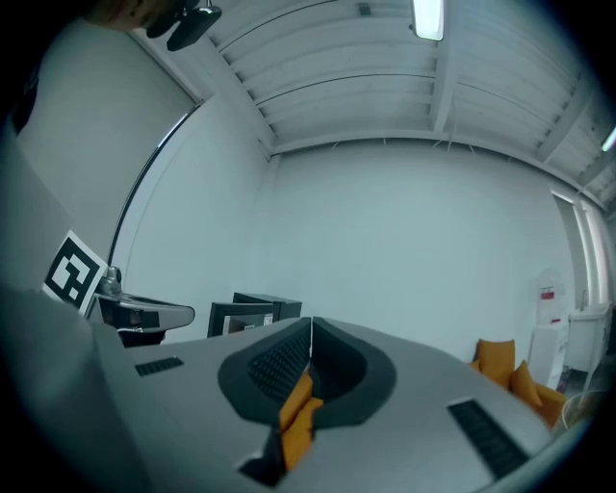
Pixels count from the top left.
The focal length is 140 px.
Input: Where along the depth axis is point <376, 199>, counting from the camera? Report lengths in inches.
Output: That's 46.2 in.
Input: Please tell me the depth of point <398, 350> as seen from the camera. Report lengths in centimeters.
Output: That's 5.5 cm.
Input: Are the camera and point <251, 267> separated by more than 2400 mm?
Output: No.
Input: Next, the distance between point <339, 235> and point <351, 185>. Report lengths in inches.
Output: 20.5 in
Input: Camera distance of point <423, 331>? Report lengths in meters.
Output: I'd estimate 0.783 m.
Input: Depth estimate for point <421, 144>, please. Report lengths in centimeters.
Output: It's about 118.7 cm away.
